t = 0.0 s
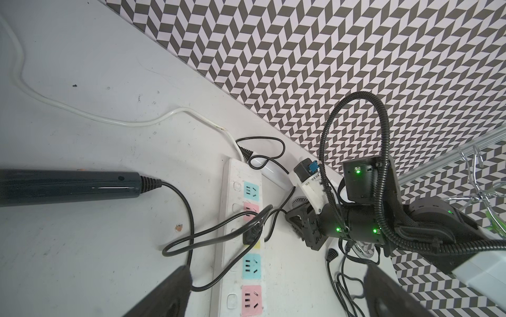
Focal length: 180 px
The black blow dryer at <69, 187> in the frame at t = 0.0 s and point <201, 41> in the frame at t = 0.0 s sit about 40.5 centimetres from each other.
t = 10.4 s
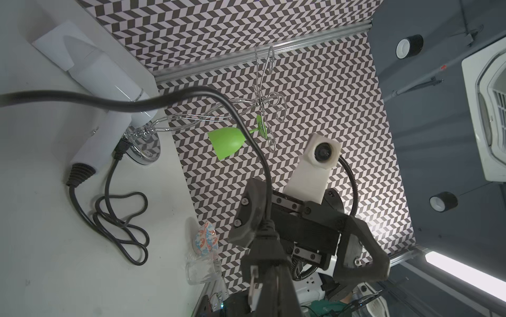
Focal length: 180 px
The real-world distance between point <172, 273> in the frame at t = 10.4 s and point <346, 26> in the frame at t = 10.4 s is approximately 112.3 centimetres.
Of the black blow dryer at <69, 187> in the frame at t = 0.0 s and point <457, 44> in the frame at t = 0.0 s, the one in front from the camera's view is the black blow dryer at <69, 187> in the frame at t = 0.0 s.
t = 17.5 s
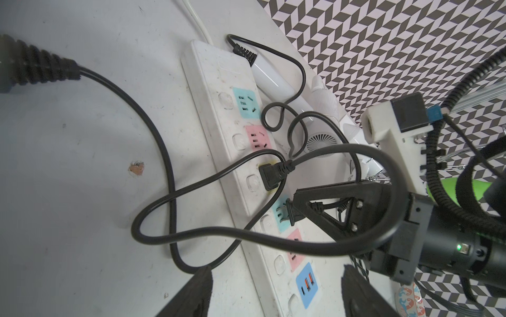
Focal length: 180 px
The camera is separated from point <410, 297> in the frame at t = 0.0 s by 6.9 centimetres.
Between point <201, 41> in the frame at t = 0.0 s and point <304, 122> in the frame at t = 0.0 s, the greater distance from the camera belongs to point <304, 122> in the frame at t = 0.0 s.
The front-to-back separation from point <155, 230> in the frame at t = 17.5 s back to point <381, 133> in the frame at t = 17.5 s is 2.8 centimetres.
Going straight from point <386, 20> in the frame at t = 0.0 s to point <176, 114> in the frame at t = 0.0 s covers 52.2 centimetres.
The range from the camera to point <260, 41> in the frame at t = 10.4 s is 74.8 centimetres.
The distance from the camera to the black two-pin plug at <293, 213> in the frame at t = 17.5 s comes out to 20.7 centimetres.
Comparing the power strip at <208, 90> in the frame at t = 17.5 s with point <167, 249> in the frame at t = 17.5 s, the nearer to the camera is point <167, 249> in the frame at t = 17.5 s.
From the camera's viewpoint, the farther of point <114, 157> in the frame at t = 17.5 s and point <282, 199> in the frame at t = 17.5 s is point <282, 199> in the frame at t = 17.5 s.
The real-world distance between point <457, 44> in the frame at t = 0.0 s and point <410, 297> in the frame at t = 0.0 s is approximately 67.8 centimetres.
